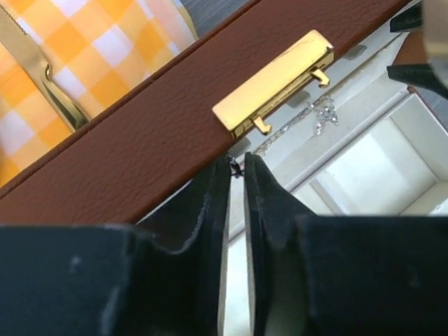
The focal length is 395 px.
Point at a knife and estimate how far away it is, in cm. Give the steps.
Pixel: (33, 60)
Edge pixels: (6, 49), (25, 32)
Size in pixels = √((25 − 6)² + (49 − 32)²) = 25 px
True size ≈ 1.9 cm
Distance from the camera = focal length × true size / size in pixels = 395 × 1.9 / 25 = 30.0 cm
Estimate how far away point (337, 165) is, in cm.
31.5
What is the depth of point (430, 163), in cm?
31.5
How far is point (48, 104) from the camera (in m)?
0.300
